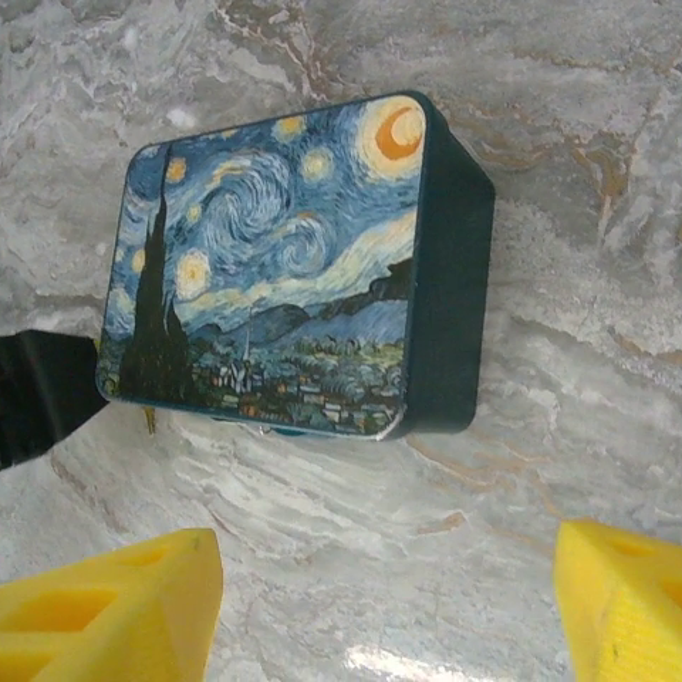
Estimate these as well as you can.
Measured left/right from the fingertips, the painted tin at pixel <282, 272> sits 0.040 metres left.
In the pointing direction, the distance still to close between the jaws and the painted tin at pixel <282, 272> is 0.144 metres.
